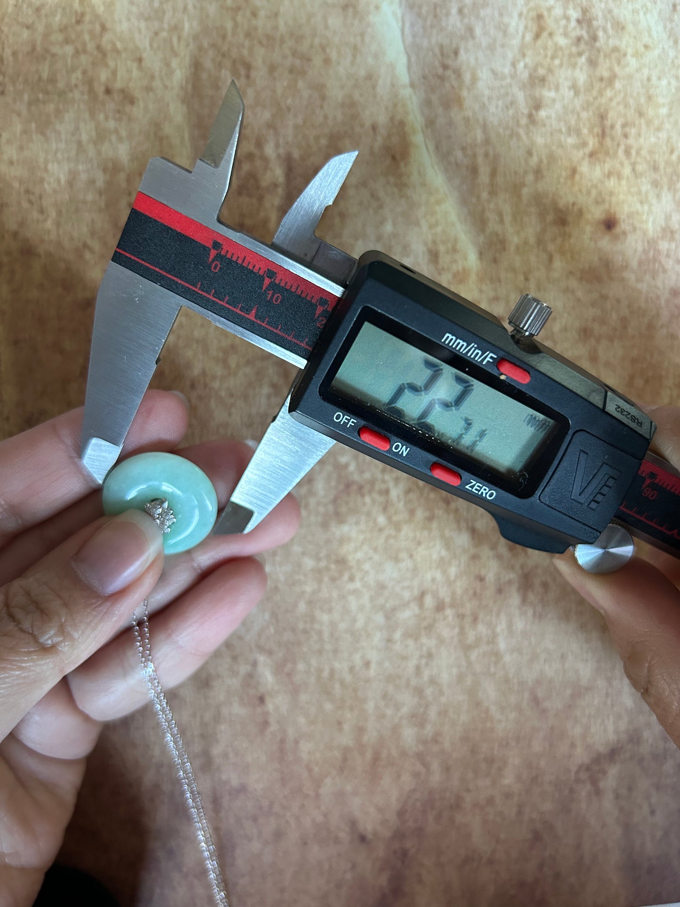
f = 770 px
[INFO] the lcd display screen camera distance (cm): 13.3
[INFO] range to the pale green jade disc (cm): 14.6
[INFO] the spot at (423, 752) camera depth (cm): 17.0
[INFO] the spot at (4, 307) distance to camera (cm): 15.6
